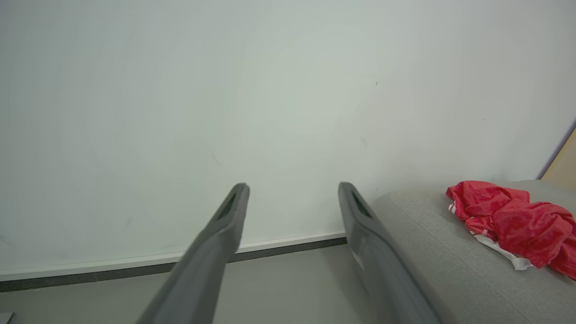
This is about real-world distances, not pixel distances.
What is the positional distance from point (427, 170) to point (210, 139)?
2.598 ft

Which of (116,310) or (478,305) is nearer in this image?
(478,305)

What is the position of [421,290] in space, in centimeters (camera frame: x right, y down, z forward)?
(3.5, 3.1, 5.6)

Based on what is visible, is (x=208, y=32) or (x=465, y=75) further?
(x=465, y=75)

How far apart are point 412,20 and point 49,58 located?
76.6 cm

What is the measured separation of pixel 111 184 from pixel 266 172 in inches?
14.02

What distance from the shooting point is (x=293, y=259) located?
76.7 centimetres

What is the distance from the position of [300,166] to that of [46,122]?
1.813 feet

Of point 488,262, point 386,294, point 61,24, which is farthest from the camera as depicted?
point 488,262

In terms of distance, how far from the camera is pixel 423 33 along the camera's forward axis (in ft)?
1.827

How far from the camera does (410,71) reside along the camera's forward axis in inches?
23.65

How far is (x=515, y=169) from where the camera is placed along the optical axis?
1.084 m

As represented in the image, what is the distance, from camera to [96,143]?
0.431 m

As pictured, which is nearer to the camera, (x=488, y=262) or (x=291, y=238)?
(x=488, y=262)

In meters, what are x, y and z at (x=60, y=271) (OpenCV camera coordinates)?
(-0.568, 0.249, 0.516)

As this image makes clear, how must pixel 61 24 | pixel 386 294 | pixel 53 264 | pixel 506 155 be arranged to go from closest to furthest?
pixel 386 294
pixel 61 24
pixel 53 264
pixel 506 155

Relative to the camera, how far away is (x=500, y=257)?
1.347ft

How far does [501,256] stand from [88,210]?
2.905 ft

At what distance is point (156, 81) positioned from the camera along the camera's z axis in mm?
419

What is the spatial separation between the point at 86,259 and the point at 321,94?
0.732 m

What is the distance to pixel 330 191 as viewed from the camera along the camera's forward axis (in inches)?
28.30

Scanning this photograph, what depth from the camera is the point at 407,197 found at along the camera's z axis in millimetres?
595

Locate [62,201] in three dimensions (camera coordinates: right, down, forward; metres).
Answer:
(-0.492, 0.065, 0.457)
